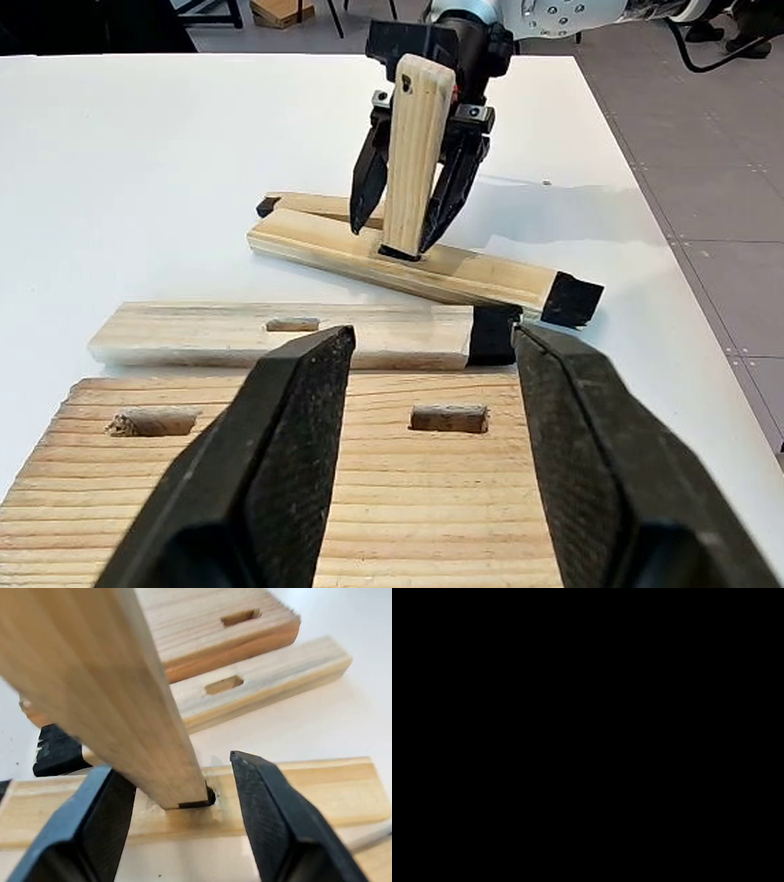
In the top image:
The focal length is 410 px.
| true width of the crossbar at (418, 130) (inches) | 1.1 |
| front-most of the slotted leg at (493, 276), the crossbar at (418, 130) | crossbar |
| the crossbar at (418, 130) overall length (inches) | 3.9 |
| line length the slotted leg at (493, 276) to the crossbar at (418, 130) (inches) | 3.9 |
